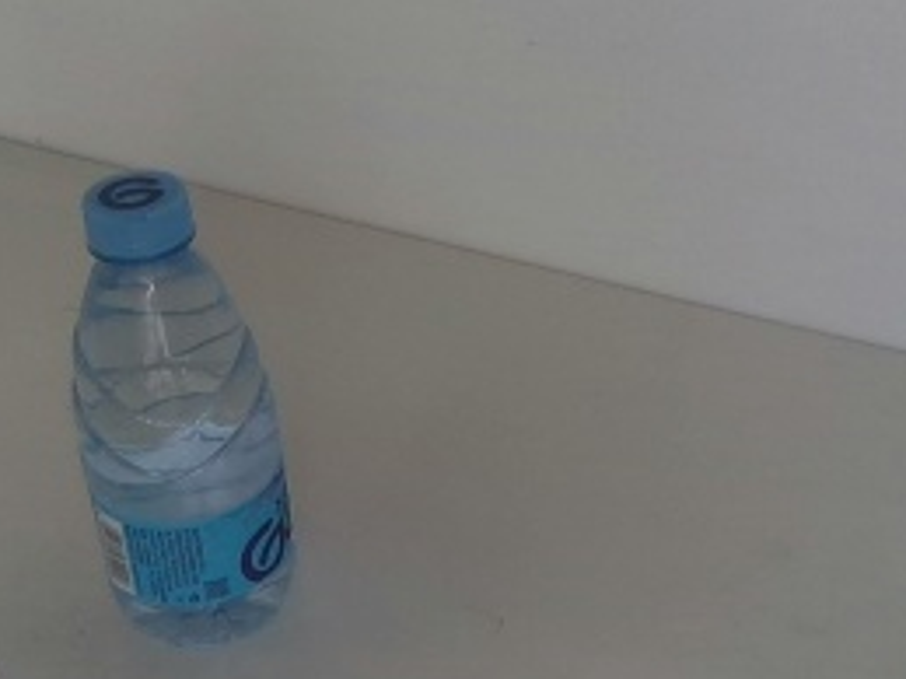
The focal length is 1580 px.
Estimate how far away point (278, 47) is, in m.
0.72
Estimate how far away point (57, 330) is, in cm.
71.4
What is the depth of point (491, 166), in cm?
70.1
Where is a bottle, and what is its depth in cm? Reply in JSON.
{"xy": [187, 425], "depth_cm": 48.3}
